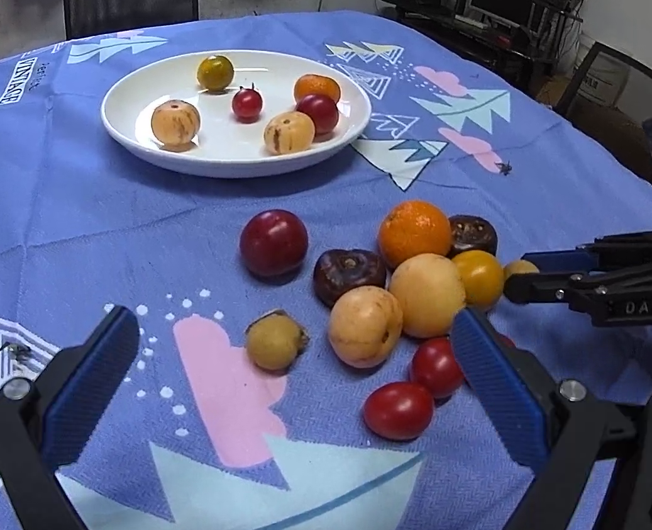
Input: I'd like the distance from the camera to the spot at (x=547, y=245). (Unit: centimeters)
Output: 28.6 cm
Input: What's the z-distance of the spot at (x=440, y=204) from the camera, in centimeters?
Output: 30.5 cm
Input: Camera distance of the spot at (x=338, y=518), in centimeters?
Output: 13.9 cm
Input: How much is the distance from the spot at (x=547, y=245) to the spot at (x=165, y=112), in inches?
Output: 13.1 in
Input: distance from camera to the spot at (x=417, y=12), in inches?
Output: 51.5 in
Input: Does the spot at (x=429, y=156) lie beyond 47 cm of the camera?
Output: no
